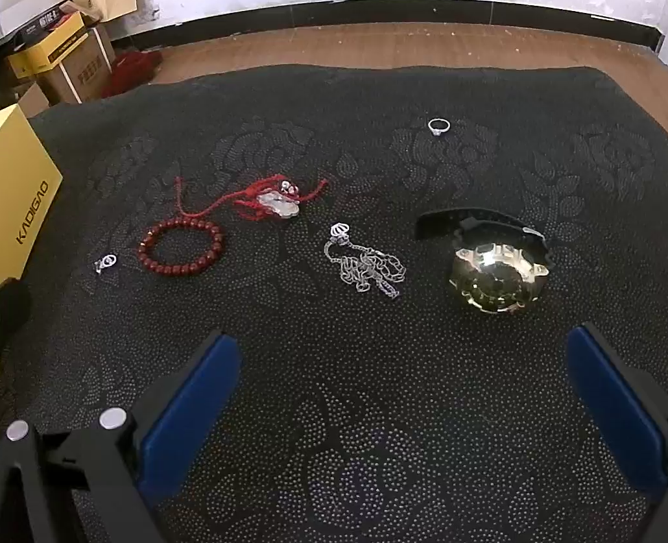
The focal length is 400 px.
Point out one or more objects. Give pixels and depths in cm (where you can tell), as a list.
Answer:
- ring [438,125]
- gold watch [497,279]: 20.9 cm

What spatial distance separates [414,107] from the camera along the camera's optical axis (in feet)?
1.130

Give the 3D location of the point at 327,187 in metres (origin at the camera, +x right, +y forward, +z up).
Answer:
(-0.006, 0.305, 0.065)

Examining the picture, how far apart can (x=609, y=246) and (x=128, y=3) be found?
69.90 inches

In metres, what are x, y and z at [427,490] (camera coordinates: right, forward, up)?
(0.044, 0.187, -0.120)

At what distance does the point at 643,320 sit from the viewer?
0.207 meters

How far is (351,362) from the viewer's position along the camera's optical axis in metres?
0.232

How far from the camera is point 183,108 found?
398mm

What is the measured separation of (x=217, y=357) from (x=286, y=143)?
0.877 ft

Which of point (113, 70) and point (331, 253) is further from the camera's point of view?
point (113, 70)

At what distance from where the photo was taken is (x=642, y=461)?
58mm

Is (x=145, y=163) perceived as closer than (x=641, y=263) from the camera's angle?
No

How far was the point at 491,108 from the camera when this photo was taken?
334 mm

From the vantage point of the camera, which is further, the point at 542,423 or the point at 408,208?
the point at 408,208

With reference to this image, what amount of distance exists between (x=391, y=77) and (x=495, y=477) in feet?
1.219

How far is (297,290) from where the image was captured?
262 millimetres

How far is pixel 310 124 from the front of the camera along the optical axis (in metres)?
0.348

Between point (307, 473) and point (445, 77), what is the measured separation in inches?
14.90
